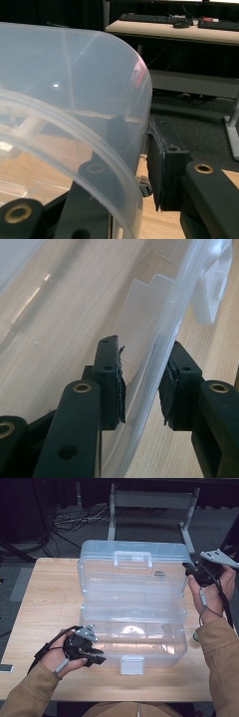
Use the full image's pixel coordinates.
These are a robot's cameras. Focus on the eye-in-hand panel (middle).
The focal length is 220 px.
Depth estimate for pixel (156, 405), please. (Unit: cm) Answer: 17cm
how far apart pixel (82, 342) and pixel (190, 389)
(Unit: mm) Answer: 115mm
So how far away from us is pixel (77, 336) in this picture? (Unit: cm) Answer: 18cm
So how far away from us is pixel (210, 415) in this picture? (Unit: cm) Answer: 7cm
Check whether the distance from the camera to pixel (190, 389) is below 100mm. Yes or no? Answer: yes
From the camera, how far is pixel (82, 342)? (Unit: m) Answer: 0.18m
